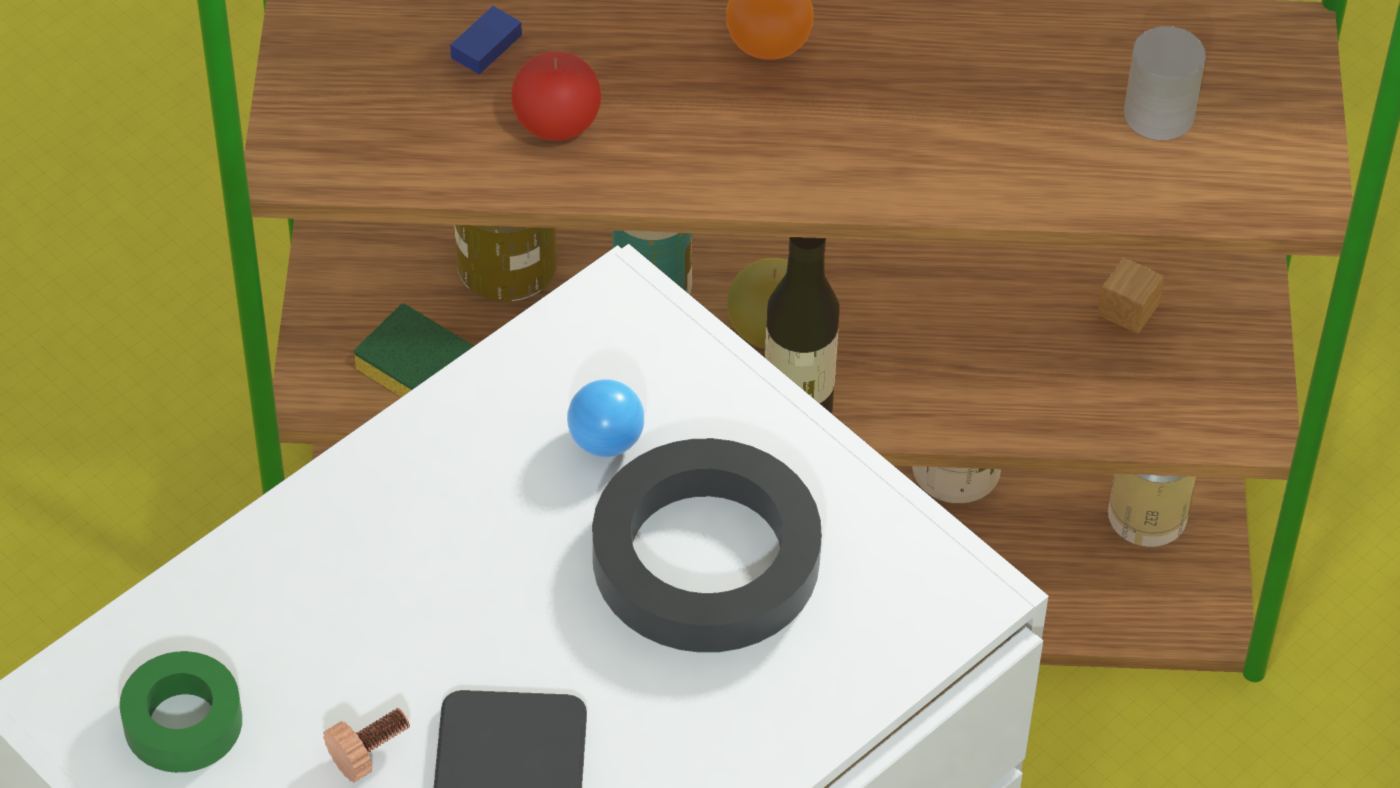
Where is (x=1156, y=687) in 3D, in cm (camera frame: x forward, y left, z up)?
(343.1, -41.7, -26.8)

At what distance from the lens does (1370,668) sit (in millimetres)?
3447

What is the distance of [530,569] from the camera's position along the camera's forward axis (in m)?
1.884

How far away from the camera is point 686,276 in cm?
324.8

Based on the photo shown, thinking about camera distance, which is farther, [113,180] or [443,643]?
[113,180]

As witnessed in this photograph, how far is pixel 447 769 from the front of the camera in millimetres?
1802

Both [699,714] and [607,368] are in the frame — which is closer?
[699,714]

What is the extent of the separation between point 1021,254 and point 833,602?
149.0 centimetres

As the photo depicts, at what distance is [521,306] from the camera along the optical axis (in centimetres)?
328.6

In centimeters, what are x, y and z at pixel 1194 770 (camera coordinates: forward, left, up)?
(337.8, -44.5, -33.8)

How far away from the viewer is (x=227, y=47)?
2813 mm

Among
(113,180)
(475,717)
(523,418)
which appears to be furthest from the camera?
(113,180)

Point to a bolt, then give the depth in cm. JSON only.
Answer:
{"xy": [362, 742], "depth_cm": 178.9}

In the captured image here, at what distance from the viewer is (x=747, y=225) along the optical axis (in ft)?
9.725

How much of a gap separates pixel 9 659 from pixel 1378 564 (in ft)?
4.172

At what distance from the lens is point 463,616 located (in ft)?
6.122

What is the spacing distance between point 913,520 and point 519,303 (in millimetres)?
1415

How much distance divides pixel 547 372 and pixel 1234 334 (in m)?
1.428
